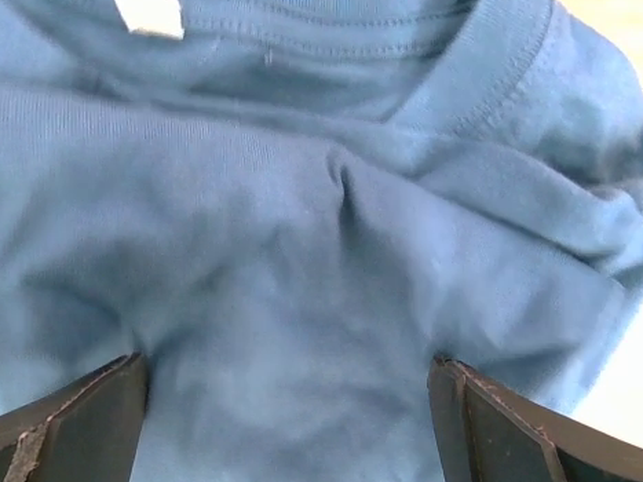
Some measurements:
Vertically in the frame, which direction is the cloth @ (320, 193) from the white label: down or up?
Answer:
down
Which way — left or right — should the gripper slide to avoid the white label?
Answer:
right
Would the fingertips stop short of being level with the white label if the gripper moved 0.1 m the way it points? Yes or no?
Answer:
no
